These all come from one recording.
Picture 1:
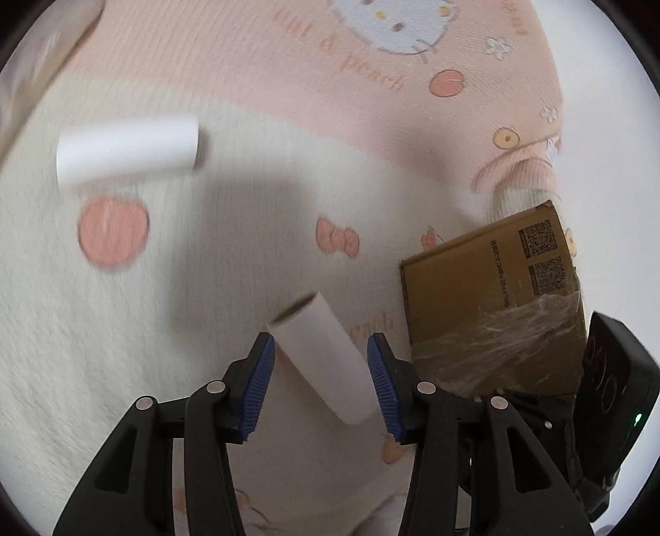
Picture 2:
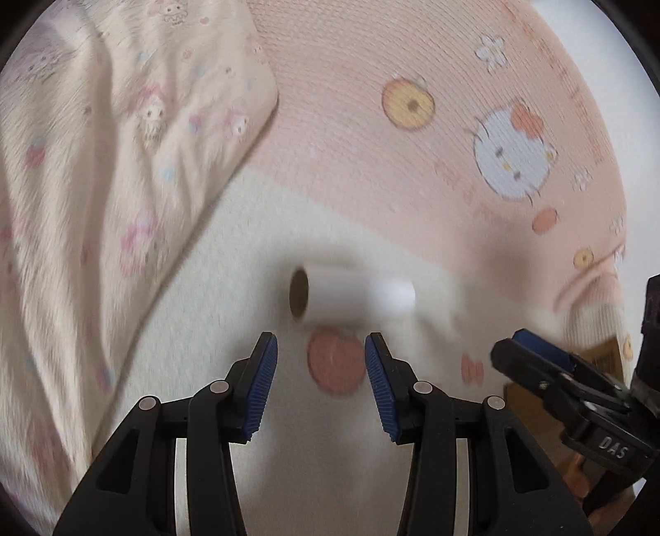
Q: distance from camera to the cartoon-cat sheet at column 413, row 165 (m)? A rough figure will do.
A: 0.28 meters
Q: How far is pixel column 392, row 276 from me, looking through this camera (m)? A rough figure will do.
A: 0.27 meters
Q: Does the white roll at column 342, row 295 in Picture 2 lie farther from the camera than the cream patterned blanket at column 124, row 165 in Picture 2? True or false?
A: true
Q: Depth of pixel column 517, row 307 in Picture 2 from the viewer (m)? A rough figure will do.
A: 0.40 meters
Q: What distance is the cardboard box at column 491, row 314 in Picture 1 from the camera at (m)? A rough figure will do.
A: 0.20 meters
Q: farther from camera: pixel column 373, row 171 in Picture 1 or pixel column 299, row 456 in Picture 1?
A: pixel column 373, row 171 in Picture 1
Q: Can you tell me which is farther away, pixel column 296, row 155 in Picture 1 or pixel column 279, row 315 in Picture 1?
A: pixel column 296, row 155 in Picture 1
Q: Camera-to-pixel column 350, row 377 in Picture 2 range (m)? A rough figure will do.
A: 0.19 meters
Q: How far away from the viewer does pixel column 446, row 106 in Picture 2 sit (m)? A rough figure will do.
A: 0.23 meters
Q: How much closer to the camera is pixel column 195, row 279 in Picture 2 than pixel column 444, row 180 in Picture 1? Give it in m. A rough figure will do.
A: 0.28 meters
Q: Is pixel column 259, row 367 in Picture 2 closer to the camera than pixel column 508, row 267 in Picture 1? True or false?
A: true
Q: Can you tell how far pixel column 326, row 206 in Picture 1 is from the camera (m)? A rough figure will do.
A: 0.24 meters
